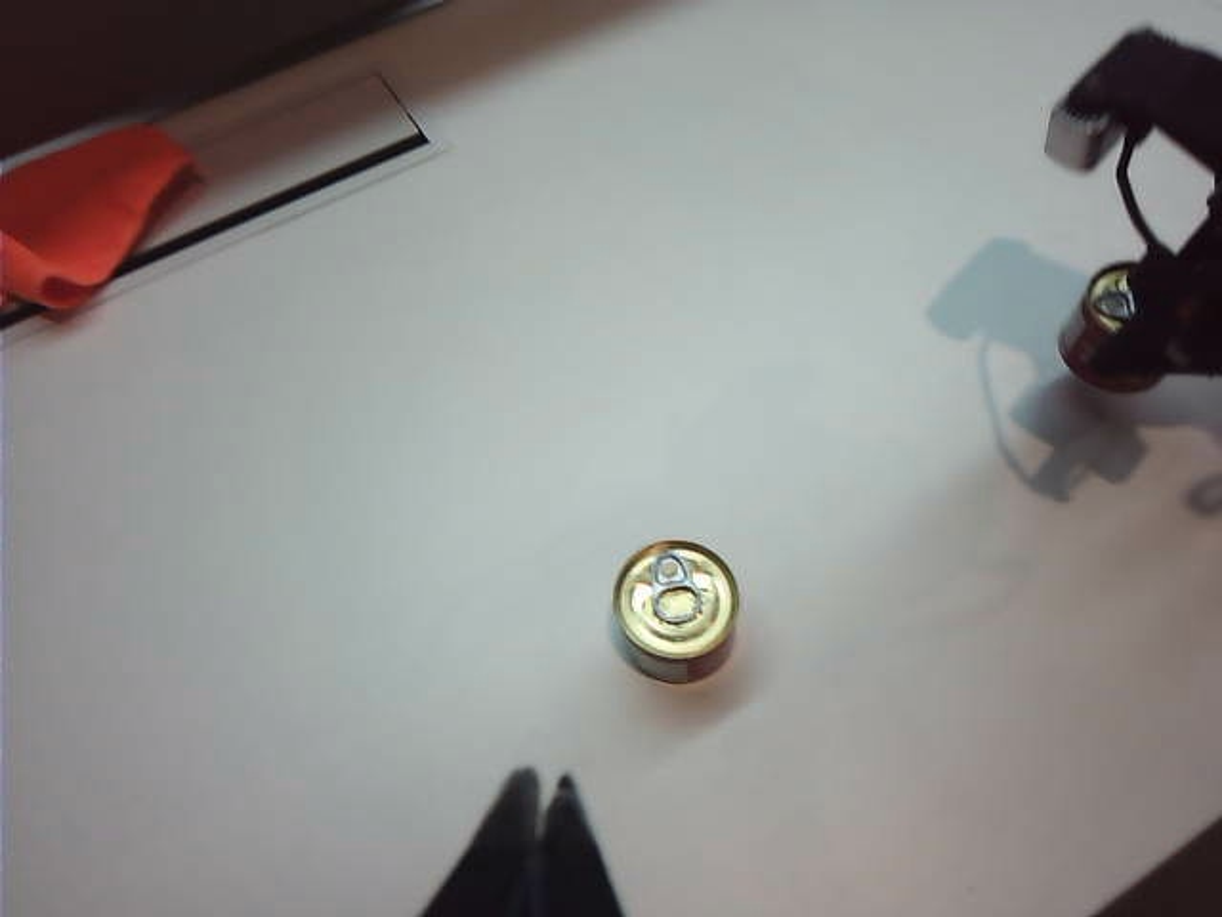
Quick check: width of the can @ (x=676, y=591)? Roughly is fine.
5cm
